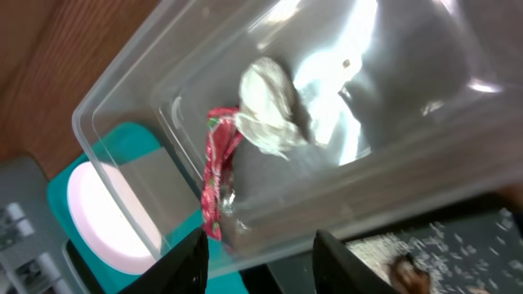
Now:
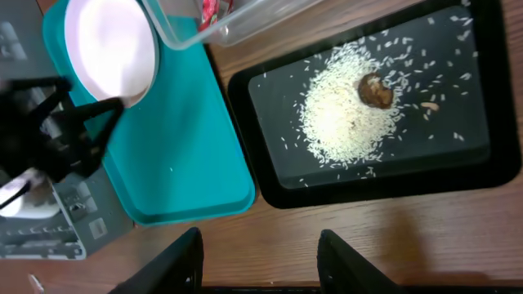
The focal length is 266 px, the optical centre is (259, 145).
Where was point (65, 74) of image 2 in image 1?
[73, 235]
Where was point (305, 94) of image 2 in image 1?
hidden
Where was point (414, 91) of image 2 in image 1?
[457, 277]
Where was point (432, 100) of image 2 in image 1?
[482, 288]
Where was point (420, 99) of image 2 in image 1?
[465, 284]
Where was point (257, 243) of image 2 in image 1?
out of view
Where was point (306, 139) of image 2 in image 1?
out of view
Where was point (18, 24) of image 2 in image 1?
[22, 202]
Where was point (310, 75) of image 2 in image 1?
hidden
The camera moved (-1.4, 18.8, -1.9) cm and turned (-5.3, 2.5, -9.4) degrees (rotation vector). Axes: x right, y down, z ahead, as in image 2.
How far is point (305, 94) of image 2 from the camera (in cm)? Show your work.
Match in image 1: hidden, so can't triangulate
Estimated depth ≈ 33.3 cm
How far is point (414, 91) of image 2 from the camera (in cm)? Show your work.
Match in image 1: (457, 277)
Lens distortion: small
Corrected for the turn = (457, 277) rotated by (5.3, -2.5, 9.4) degrees = (411, 271)
Shift in y = 271 − 91 = 180 px
Pixels from centre = 271 − 145 = 126 px
Depth = (focal length × move down − pixels from centre × move ahead) ÷ shift = (266 × 18.8 − 126 × (-1.9)) ÷ 180 = (5000.8 − (-239.4)) ÷ 180 = 5240.2 ÷ 180 = 29.1 cm
